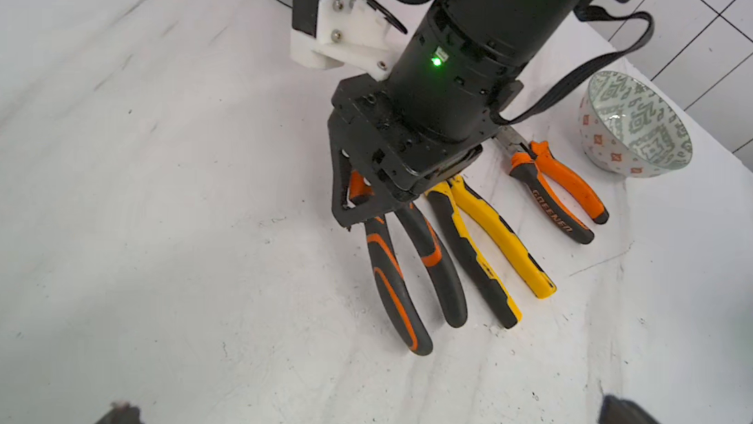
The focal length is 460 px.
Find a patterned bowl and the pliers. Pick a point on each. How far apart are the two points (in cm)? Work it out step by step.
Patterned bowl: pixel (648, 135), depth ~ 50.2 cm
Pliers: pixel (533, 161), depth ~ 43.0 cm
Gap across the image ~ 15.3 cm
Depth gap = 50.2 - 43.0 = 7.2 cm
Distance = sqrt(gap across the image**2 + depth gap**2) = sqrt(15.3**2 + 7.2**2) = 16.9 cm
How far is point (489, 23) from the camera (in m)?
0.21
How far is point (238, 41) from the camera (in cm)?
41.4
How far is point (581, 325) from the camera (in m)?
0.37
